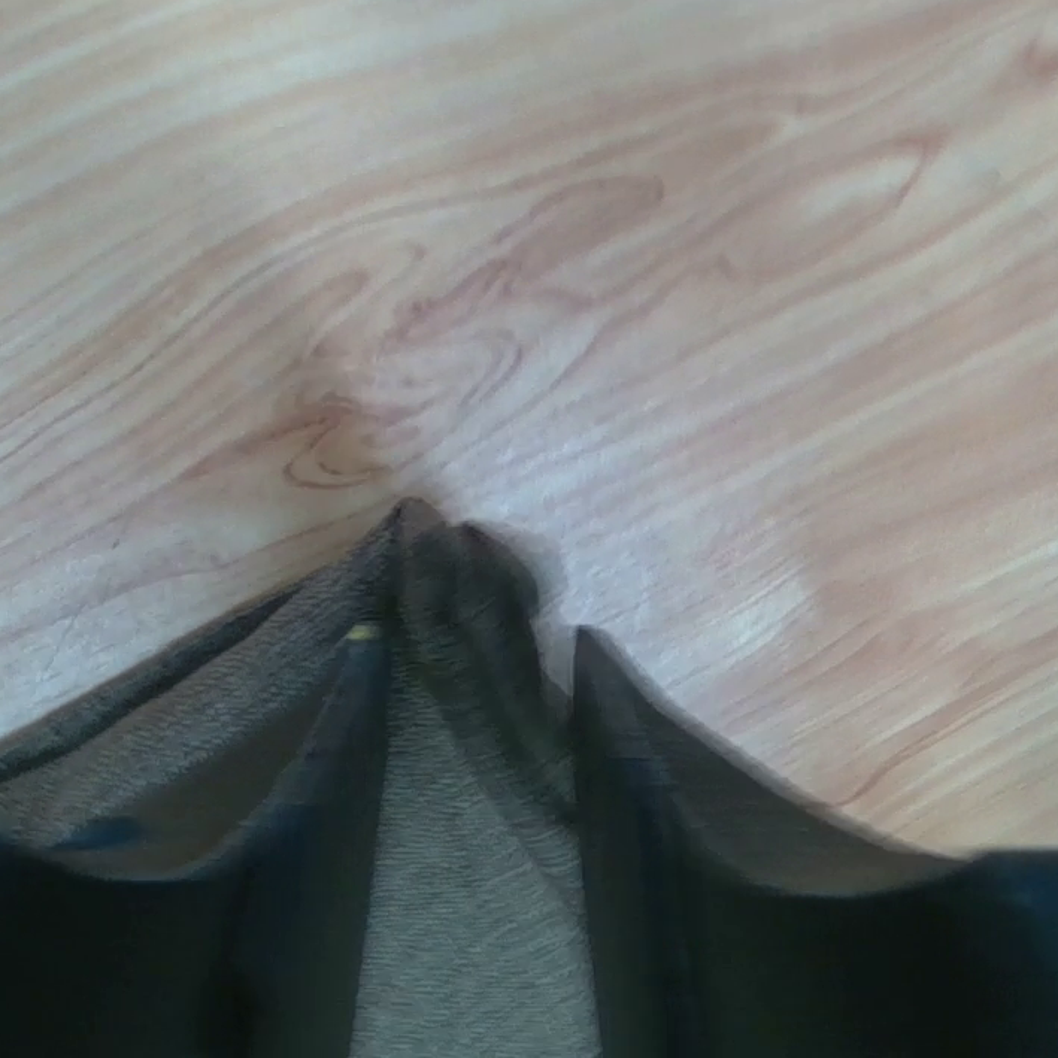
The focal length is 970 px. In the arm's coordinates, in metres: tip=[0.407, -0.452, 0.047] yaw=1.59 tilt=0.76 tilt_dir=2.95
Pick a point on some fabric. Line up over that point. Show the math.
Fabric: pixel (475, 973)
Spot straight below the gripper: (450, 612)
Error right in the picture ≈ 0.007 m
Error up in the picture ≈ -0.075 m
Picture right, in the arm's axes = (cos(yaw), sin(yaw)) = (cos(1.59), sin(1.59)) = (-0.019, 1.000)
Picture up, in the arm's axes = (-sin(yaw), cos(yaw)) = (-1.000, -0.019)
Move = error right × picture right + error up × picture up = 0.007 × (-0.019, 1.000) + (-0.075) × (-1.000, -0.019) = (0.075, 0.008) m
Target = tip + move = (0.407, -0.452) + (0.075, 0.008) = (0.482, -0.444) m
Distance to move = √(0.075² + 0.008²) = 0.075 m
Lined up before moving (within 0.02 m)? 0.075 ≥ 0.02, so no
